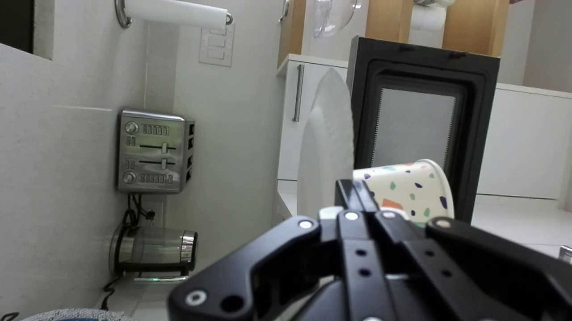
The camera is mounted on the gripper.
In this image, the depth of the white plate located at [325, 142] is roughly nineteen centimetres.
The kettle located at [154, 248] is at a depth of one hundred three centimetres.
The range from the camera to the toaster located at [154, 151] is ninety-eight centimetres.
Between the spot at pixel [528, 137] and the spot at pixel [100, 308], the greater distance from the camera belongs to the spot at pixel [528, 137].
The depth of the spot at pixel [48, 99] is sixty-one centimetres.
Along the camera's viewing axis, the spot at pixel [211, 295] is nine centimetres out.
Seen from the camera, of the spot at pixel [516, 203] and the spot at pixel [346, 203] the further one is the spot at pixel [516, 203].
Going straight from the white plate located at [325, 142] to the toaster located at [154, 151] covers eighty-nine centimetres.
